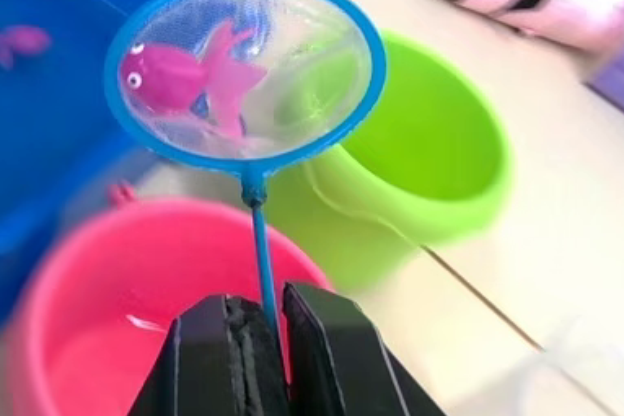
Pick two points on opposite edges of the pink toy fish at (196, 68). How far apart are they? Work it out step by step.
Physical size ≈ 3.5 cm
Opposite edges: (133, 48), (252, 86)
Apparent size = √((252 − 133)² + (86 − 48)²) = 125 px
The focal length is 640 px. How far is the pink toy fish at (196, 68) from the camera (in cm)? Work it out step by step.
Distance from the camera = focal length × physical size ÷ apparent size = 640 × 3.5 ÷ 125 = 17.9 cm
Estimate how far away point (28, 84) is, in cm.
30.7
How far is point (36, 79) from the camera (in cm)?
31.1
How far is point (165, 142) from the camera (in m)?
0.162
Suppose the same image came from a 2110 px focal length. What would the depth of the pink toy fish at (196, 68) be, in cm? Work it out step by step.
Distance from the camera = focal length × physical size ÷ apparent size = 2110 × 3.5 ÷ 125 = 59.1 cm
